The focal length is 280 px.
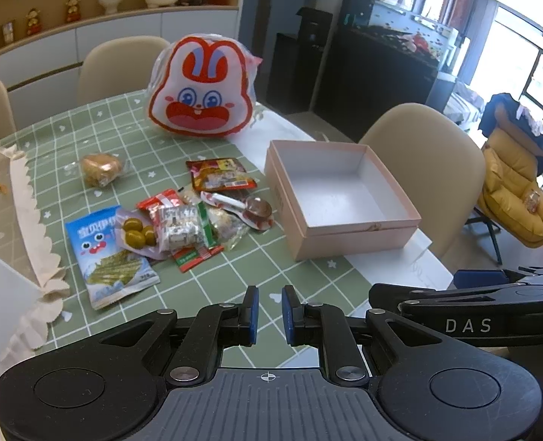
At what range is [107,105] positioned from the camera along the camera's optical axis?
56.4cm

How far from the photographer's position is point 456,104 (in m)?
2.820

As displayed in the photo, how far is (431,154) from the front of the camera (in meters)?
0.690

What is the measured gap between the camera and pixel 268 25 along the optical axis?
8.770ft

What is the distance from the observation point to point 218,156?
1.715 feet

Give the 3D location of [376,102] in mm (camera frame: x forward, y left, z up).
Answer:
(2015, -846, 947)

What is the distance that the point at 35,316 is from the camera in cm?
24.0

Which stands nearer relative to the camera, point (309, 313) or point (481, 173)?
point (309, 313)

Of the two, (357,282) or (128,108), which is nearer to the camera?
(357,282)

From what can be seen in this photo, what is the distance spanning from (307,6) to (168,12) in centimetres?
170.6

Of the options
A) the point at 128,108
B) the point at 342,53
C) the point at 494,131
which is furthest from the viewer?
the point at 342,53

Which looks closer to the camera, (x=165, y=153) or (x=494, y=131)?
(x=165, y=153)

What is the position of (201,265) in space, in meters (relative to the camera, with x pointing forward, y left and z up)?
(0.355, 0.090, -0.058)

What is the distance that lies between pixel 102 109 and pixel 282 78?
2.082 m

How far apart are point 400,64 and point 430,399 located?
2.232 m

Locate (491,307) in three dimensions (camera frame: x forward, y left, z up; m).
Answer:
(0.094, -0.100, -0.039)

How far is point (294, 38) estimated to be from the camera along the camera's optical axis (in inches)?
80.56

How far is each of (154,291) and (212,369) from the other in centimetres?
28.8

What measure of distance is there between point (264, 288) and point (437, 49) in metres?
2.133

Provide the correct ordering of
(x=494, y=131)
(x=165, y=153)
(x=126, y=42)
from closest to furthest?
1. (x=165, y=153)
2. (x=126, y=42)
3. (x=494, y=131)

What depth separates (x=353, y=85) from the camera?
212.6 centimetres

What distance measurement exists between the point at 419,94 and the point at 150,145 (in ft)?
6.262

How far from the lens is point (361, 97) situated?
211.9 cm
